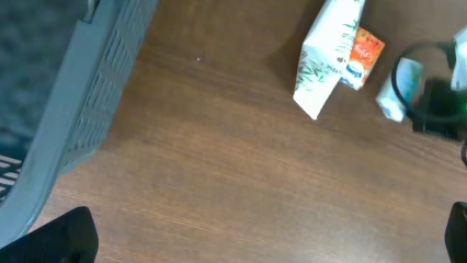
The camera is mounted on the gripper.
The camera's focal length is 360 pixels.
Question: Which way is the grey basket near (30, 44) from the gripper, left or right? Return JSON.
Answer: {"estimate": "left"}

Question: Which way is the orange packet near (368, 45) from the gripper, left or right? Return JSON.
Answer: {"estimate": "right"}

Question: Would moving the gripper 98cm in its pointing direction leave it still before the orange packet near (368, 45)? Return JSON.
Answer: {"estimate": false}

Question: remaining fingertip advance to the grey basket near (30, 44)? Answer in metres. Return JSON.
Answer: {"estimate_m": 0.334}

